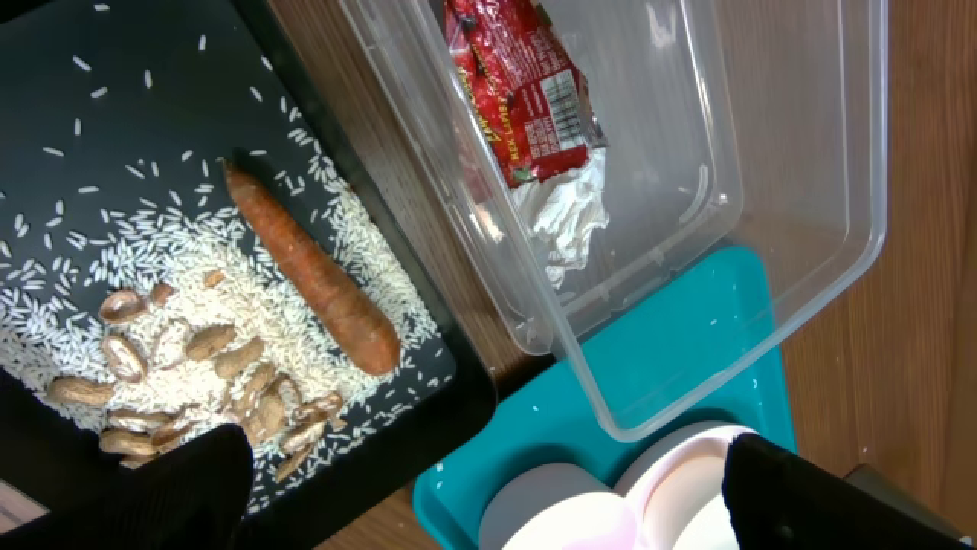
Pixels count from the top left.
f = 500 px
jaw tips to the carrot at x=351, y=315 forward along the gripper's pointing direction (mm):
140
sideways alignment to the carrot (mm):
left 68
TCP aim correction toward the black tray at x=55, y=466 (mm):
left 200, down 106
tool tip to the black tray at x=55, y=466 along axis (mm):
94
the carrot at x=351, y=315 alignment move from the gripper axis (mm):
left 68, down 52
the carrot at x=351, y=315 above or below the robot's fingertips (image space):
above
